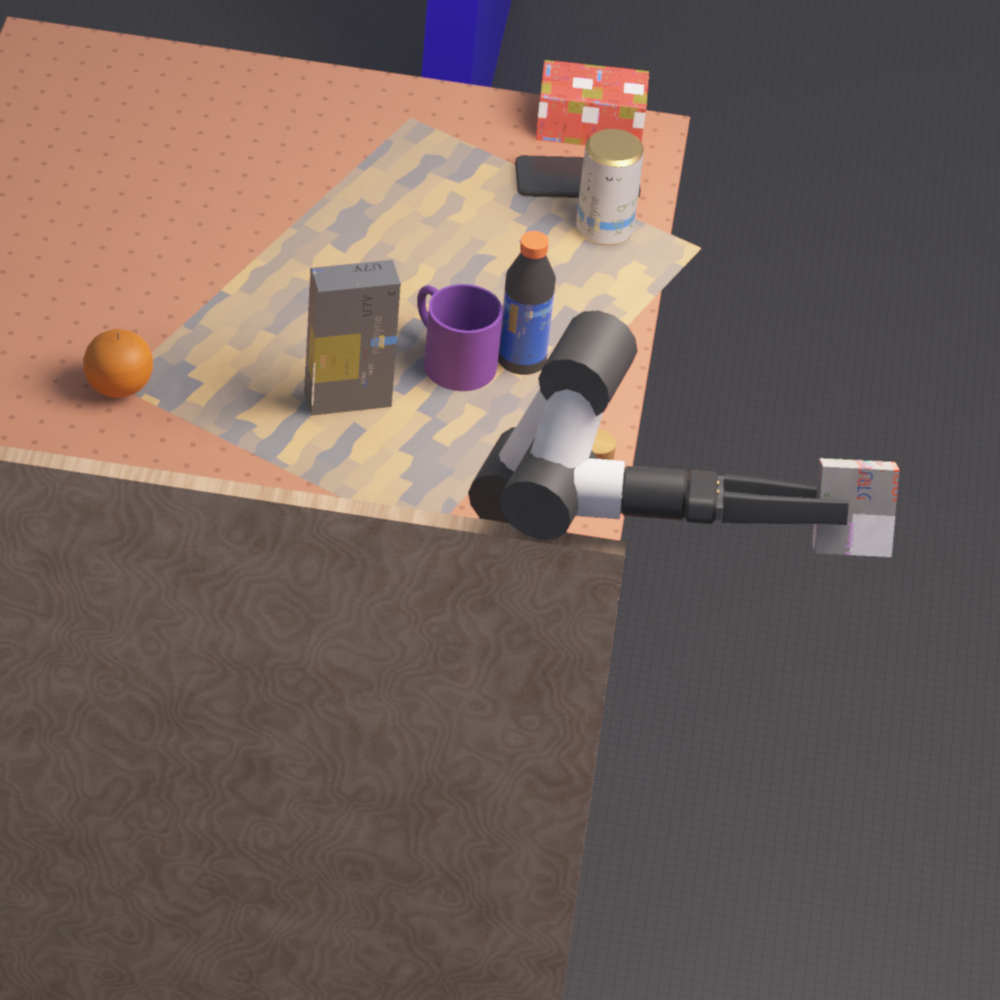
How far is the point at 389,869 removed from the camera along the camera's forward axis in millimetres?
3779

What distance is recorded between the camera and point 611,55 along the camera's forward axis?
5.52 meters

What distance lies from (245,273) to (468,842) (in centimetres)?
69.0

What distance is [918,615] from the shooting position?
15.356 feet

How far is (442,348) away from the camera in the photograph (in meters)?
3.77

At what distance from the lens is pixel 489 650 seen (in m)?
3.52

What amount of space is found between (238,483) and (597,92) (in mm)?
883

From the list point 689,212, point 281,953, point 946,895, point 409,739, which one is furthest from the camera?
point 689,212

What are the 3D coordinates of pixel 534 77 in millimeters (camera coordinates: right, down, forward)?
(54, -657, 5463)

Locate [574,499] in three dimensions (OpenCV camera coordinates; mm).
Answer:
(71, 0, 3366)

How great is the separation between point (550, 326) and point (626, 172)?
0.749 ft

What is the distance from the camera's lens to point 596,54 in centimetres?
551.8

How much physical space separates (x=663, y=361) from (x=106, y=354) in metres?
1.45

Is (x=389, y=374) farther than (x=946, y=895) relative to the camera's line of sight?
No

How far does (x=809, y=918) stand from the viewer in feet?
14.08

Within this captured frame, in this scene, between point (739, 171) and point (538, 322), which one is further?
point (739, 171)

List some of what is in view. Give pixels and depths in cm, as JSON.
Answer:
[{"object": "bottle", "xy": [527, 307], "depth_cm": 376.2}, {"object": "can", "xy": [609, 186], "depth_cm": 393.5}]

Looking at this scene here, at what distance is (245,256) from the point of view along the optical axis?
12.917 ft
